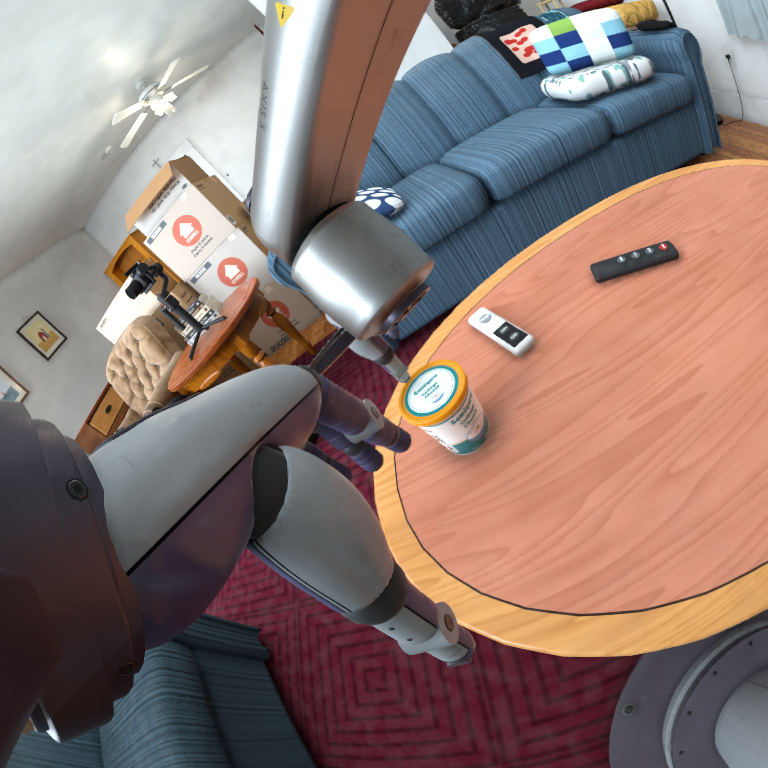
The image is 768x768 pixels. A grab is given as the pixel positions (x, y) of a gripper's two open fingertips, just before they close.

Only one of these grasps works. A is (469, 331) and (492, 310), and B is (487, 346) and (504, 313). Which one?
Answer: B

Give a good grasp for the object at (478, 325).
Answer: [[487, 344], [512, 321]]

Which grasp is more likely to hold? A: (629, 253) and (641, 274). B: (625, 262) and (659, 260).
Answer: A

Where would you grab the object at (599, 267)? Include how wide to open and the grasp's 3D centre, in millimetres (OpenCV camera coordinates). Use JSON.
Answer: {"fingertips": [[624, 251], [632, 280]], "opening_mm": 82, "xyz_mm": [412, -200, 470]}

